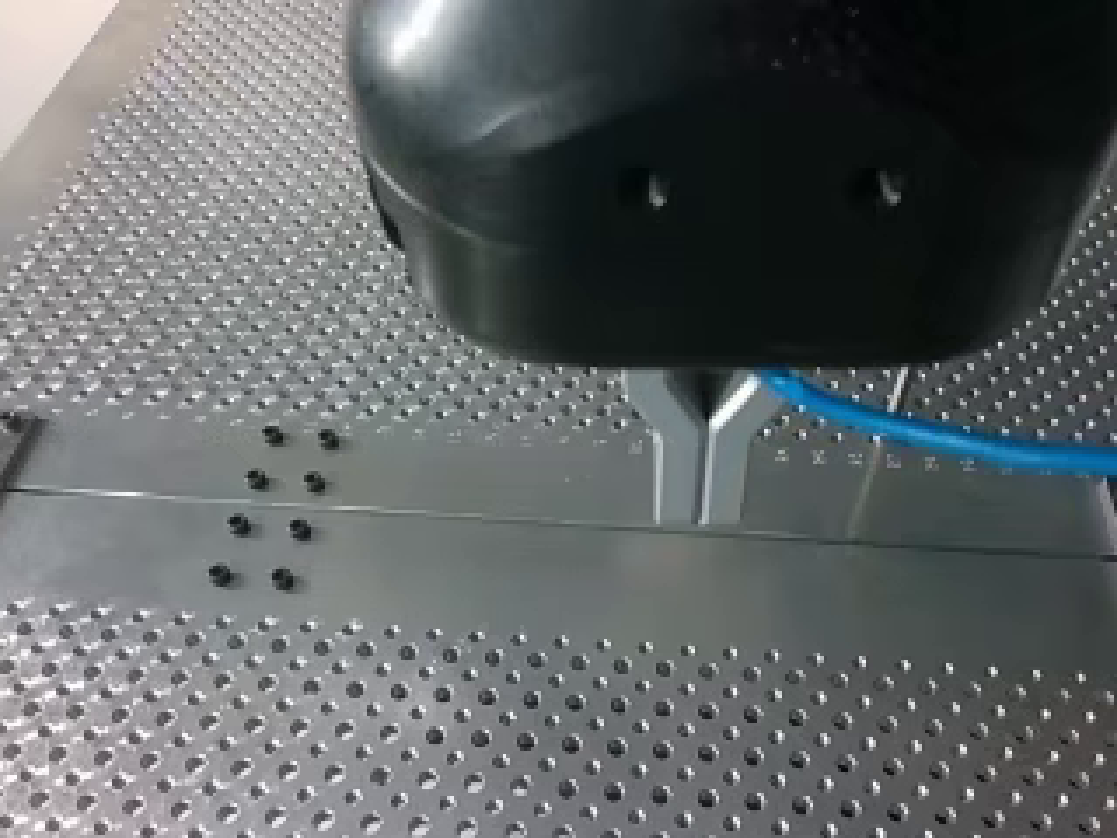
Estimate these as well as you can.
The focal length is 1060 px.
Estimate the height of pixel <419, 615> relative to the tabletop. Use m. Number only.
0.000

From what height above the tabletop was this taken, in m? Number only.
0.439

